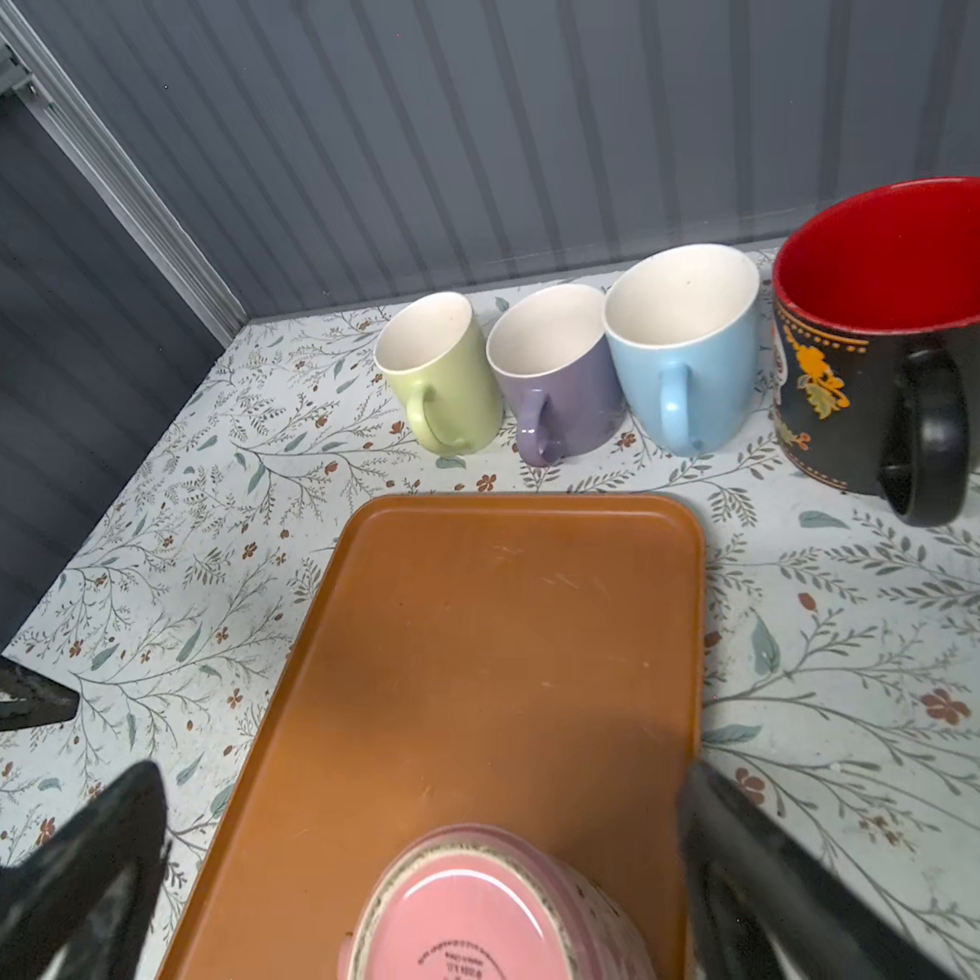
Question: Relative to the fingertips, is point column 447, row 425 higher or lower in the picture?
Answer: In the picture, point column 447, row 425 appears higher than the fingertips.

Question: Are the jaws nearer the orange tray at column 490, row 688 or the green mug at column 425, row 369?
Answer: Closer one's the orange tray.

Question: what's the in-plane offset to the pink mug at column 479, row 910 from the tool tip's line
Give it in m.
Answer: Shift it 0.020 m right and 0.102 m down.

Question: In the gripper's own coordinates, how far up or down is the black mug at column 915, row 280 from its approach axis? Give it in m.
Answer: 0.044 m up relative to the gripper axis.

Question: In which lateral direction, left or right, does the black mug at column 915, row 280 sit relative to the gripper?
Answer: Easy: right.

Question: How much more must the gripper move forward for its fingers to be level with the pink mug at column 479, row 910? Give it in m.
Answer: I'd say 0.034 m.

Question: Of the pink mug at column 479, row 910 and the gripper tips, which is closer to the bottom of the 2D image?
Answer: The pink mug at column 479, row 910 is nearer the bottom of the 2D image than the gripper tips.

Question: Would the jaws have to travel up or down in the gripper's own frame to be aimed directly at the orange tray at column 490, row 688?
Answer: It's down in the gripper's frame.

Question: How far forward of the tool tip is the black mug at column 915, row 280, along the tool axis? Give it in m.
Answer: Approx. 0.244 m.

